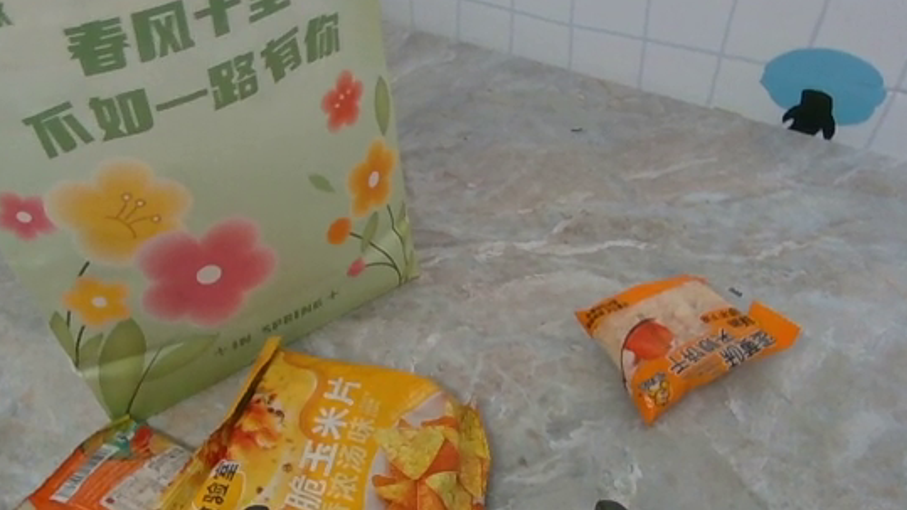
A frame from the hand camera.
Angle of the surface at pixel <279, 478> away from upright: 65 degrees
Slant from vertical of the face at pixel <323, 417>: 80 degrees
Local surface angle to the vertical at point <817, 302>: 90 degrees
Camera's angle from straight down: 51 degrees
